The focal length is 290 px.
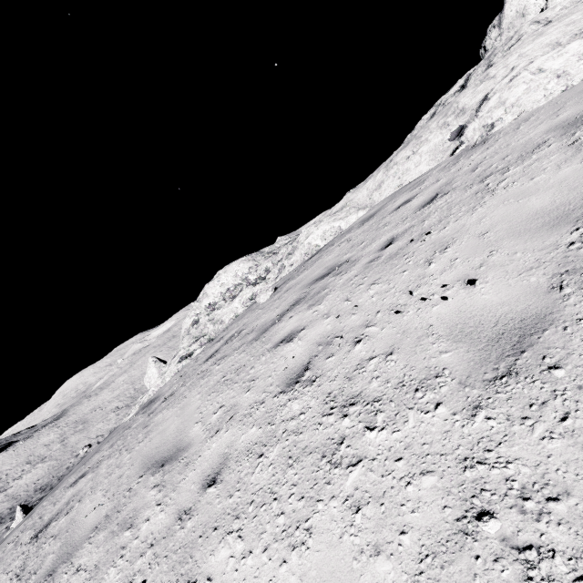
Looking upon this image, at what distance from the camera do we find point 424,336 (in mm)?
2701

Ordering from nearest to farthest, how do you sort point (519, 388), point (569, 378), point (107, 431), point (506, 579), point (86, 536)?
1. point (506, 579)
2. point (569, 378)
3. point (519, 388)
4. point (86, 536)
5. point (107, 431)

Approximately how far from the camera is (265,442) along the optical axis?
119 inches

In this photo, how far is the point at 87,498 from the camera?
485cm

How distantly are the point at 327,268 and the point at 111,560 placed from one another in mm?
5390

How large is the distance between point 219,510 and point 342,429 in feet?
4.64

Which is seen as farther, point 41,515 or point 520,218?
point 41,515

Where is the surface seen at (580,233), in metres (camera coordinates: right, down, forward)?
(2.42, -0.48, 2.44)

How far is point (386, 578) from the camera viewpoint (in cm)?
156

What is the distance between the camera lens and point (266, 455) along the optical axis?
2.87 metres

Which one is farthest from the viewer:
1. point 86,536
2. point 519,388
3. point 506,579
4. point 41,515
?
point 41,515

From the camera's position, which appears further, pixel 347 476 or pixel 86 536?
pixel 86 536

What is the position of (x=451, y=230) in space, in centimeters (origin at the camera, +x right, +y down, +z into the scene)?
(213, -82, 388)

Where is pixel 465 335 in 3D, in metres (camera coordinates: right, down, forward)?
(1.44, 0.37, 2.41)

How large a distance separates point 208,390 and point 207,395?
19 cm

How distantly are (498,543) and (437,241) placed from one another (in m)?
3.23

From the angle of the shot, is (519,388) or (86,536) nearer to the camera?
(519,388)

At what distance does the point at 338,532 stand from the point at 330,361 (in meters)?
1.66

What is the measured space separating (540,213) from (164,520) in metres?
5.04

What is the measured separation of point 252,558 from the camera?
214 cm

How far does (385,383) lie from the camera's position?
259 cm

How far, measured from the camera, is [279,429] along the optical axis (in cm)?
304

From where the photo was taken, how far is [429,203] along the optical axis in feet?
17.5
